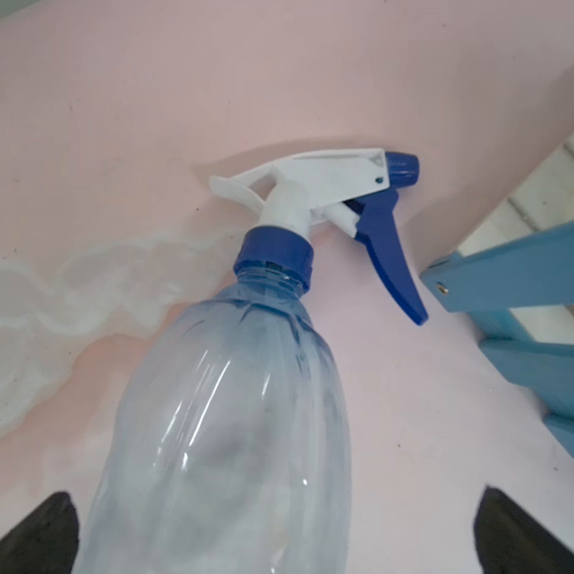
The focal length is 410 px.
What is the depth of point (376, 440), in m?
0.18
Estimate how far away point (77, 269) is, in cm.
18.9
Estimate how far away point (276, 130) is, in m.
0.20
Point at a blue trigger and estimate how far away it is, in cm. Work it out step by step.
Position in the image: (375, 206)
Edges: (370, 193), (401, 308)
Span in the image = sqrt((401 - 370)**2 + (308 - 193)**2) = 119 px
Real span ~ 4.7 cm
Depth = focal length * real span / span in the image = 410 * 4.7 / 119 = 16.2 cm
